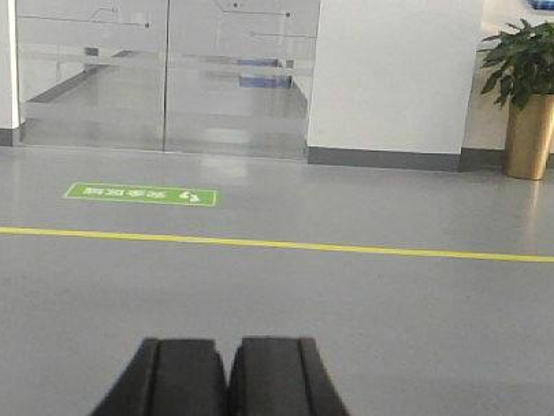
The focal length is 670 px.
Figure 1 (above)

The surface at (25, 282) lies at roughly two hundred twenty-four centimetres from the camera.
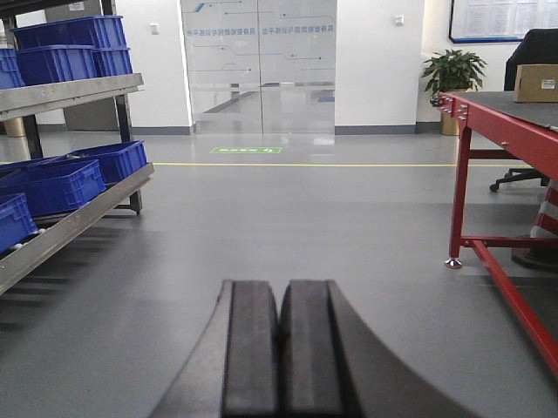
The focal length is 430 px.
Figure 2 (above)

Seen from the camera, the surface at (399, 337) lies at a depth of one hundred fifty-five centimetres.
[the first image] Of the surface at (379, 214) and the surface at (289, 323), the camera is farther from the surface at (379, 214).
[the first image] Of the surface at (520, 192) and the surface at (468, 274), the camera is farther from the surface at (520, 192).
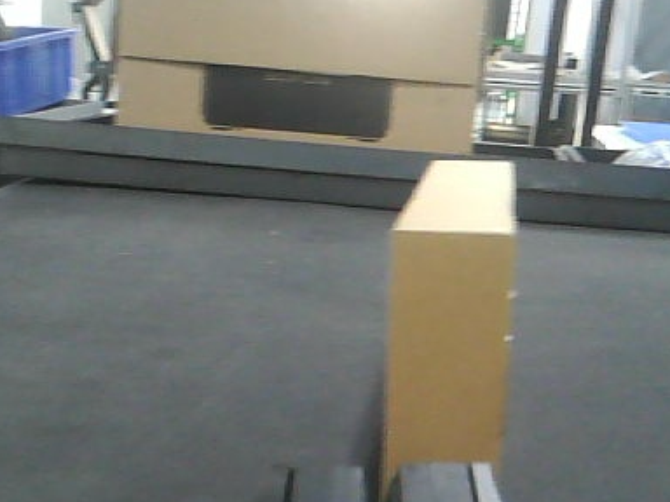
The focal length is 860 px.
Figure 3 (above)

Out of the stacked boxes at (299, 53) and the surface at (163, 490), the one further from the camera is the stacked boxes at (299, 53).
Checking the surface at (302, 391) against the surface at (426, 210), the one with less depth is the surface at (426, 210).
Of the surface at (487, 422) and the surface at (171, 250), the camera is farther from the surface at (171, 250).
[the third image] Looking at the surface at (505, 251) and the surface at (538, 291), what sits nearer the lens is the surface at (505, 251).
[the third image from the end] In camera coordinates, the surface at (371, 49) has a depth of three hundred ninety-nine centimetres.
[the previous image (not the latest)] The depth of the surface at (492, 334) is one hundred fifty-five centimetres.
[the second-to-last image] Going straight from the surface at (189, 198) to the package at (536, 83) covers two hundred twenty centimetres.
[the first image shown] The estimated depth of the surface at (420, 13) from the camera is three hundred ninety-five centimetres.
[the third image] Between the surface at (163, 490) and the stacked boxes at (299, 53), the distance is seventy-six centimetres.
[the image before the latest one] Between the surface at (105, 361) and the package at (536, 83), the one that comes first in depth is the surface at (105, 361).
